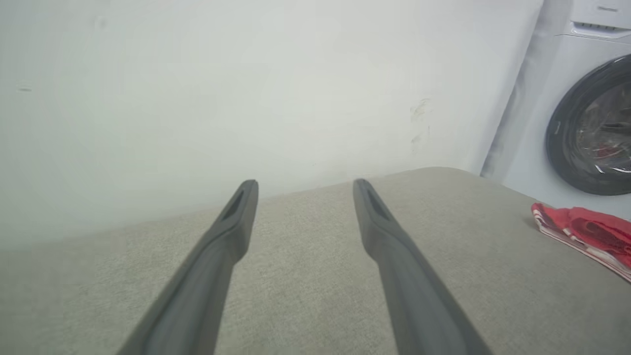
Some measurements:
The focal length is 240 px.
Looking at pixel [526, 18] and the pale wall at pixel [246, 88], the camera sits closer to the pale wall at pixel [246, 88].
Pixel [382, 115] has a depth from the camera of 65 cm.
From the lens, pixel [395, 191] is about 44 cm away.
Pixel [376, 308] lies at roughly 21 cm from the camera.
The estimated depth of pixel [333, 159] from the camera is 62 cm.
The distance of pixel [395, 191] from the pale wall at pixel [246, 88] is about 34 cm.
